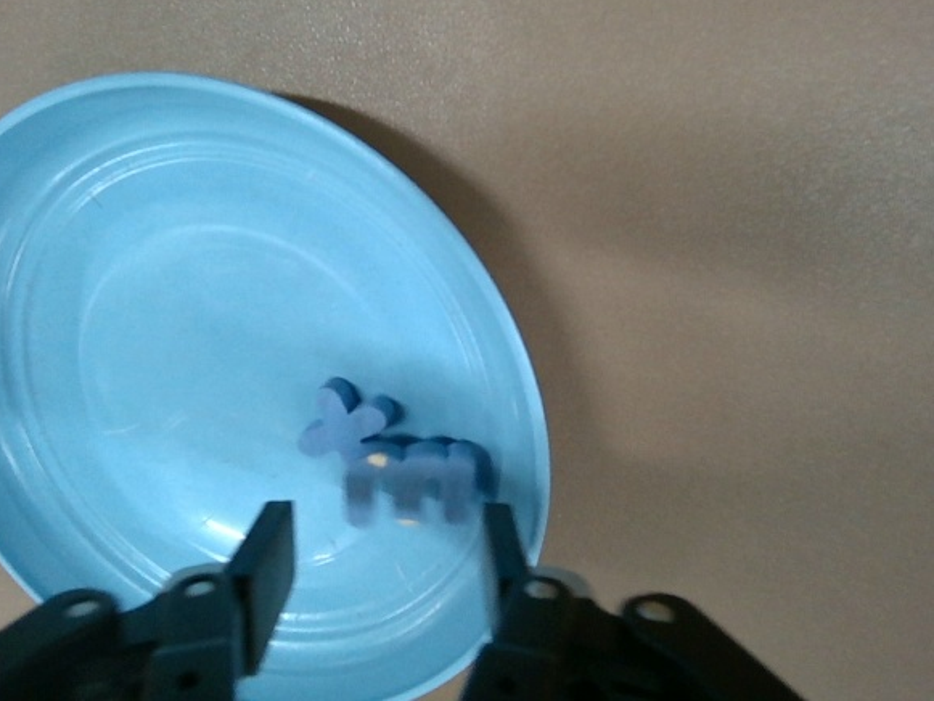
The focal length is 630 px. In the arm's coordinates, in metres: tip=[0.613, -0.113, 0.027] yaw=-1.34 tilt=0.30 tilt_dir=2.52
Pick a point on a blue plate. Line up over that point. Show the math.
Blue plate: at (98, 332)
Where the gripper would land: (402, 520)
Offset right in the picture: about -0.103 m
Offset up in the picture: about 0.049 m
Picture right, in the arm's axes = (cos(yaw), sin(yaw)) = (cos(-1.34), sin(-1.34)) = (0.229, -0.973)
Picture up, in the arm's axes = (-sin(yaw), cos(yaw)) = (0.973, 0.229)
Move = offset right * picture right + offset up * picture up = -0.103 * (0.229, -0.973) + 0.049 * (0.973, 0.229) = (0.024, 0.111) m
Target = tip + move = (0.613, -0.113) + (0.024, 0.111) = (0.637, -0.002) m
Length of the move = sqrt(0.024^2 + 0.111^2) = 0.114 m
Already lined up (within 0.02 m)? 0.114 >= 0.02, so no
